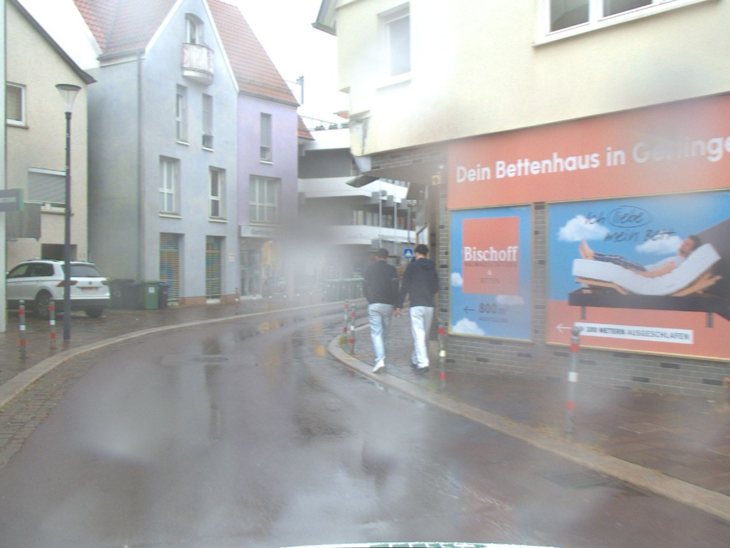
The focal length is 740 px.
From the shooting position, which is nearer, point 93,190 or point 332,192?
point 93,190

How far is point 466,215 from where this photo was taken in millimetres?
11080

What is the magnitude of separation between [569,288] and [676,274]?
150 centimetres

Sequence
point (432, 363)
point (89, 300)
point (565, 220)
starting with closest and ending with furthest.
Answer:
1. point (565, 220)
2. point (432, 363)
3. point (89, 300)

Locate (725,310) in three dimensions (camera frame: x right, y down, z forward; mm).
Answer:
(4037, 387, 8111)

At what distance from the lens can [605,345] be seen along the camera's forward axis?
929 centimetres

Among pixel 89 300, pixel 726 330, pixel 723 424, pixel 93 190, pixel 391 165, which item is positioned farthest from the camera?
pixel 93 190

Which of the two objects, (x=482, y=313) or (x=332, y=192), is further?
(x=332, y=192)

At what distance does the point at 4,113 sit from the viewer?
54.6ft

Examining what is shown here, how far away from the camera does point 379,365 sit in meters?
11.2

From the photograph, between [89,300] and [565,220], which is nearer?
[565,220]

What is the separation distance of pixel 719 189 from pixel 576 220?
6.23ft

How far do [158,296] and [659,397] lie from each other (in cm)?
2187

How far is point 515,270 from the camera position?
10.4 metres

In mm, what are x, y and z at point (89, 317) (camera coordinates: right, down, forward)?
(-8017, 1209, 21733)

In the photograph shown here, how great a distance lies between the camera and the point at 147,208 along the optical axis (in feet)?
91.7

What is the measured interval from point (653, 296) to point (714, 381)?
1161 mm

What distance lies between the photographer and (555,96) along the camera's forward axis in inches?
380

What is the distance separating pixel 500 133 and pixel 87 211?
21909 millimetres

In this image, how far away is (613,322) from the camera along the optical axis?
30.1ft

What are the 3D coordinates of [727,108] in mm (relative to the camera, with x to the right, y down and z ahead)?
(4017, -1748, 8037)

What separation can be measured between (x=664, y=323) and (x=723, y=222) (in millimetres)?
1353

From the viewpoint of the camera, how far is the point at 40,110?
26.8 metres
